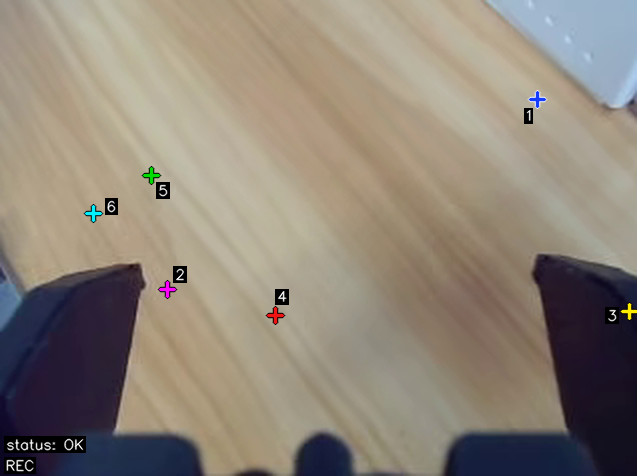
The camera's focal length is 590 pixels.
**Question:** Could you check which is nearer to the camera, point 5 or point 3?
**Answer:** point 3

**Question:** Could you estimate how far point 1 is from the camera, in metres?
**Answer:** around 0.281 meters

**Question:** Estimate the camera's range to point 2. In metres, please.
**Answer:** around 0.283 meters

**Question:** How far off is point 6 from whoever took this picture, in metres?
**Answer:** around 0.303 meters

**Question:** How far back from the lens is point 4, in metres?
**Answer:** around 0.269 meters

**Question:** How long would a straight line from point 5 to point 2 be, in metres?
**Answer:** around 0.061 meters

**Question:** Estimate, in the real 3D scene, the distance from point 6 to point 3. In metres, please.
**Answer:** around 0.268 meters

